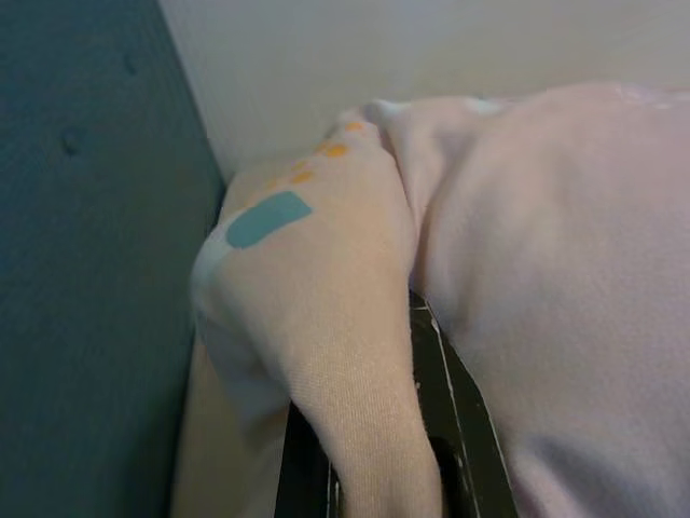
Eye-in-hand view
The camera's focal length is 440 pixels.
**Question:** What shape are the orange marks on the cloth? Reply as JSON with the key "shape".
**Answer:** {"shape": "roundish spots"}

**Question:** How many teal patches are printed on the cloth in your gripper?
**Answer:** There is one teal patch in view on the cloth.

**Question:** Has the spot @ <356, 410> got more than 10 cm of space between it and the camera? Yes or no?
**Answer:** no

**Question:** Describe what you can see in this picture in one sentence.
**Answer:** A pale peach cloth with orange spots and a teal patch is bunched between the black jaws of your gripper, with a soft pink cloth to the right, a dark blue-grey surface on the left and a pale wall behind.

**Question:** Given point <370, 461> and point <522, 205>, return the one farther from the camera.
**Answer:** point <522, 205>

